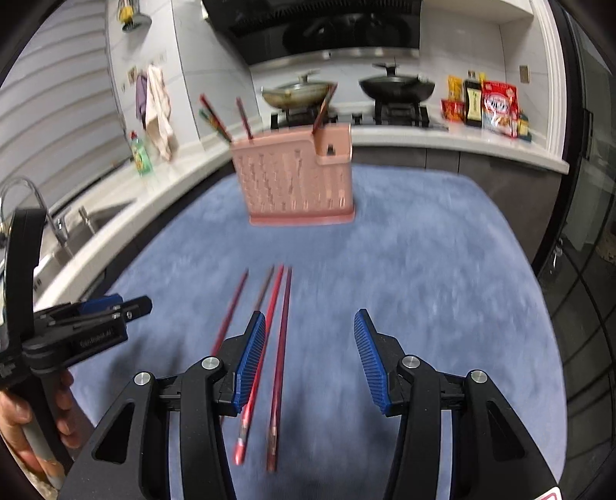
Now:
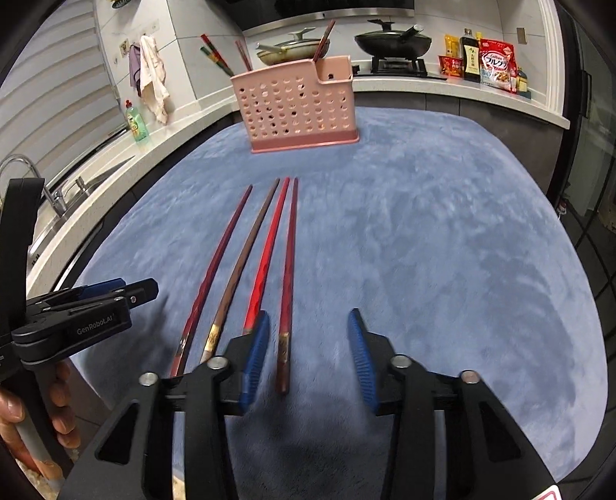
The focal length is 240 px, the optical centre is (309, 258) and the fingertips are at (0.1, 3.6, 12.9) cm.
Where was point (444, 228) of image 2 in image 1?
[422, 336]
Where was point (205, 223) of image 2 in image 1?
[204, 308]
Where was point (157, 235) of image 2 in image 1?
[159, 308]
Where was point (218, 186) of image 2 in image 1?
[217, 262]
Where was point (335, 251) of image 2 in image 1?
[319, 357]
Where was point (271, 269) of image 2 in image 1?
[263, 372]
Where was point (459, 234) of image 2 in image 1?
[436, 342]
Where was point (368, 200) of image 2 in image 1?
[355, 301]
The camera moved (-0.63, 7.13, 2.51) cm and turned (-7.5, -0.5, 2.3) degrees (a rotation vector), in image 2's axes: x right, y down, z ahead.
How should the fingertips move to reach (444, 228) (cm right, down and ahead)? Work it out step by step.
Same point in image 1: (422, 336)
Lens distortion: too large to triangulate
Depth ≈ 19.2 cm
Right of the camera ≈ 12.3 cm
Down from the camera ≈ -2.8 cm
Offset = (right, down, depth) − fingertips = (12.3, -2.8, 19.2) − (0.1, 3.6, 12.9) = (12.2, -6.4, 6.3) cm
Between the fingers? no
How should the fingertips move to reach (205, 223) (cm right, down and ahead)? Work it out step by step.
Same point in image 1: (204, 308)
Lens distortion: too large to triangulate
Depth ≈ 25.9 cm
Right of the camera ≈ -12.2 cm
Down from the camera ≈ -4.1 cm
Offset = (right, down, depth) − fingertips = (-12.2, -4.1, 25.9) − (0.1, 3.6, 12.9) = (-12.3, -7.7, 13.0) cm
Between the fingers? no
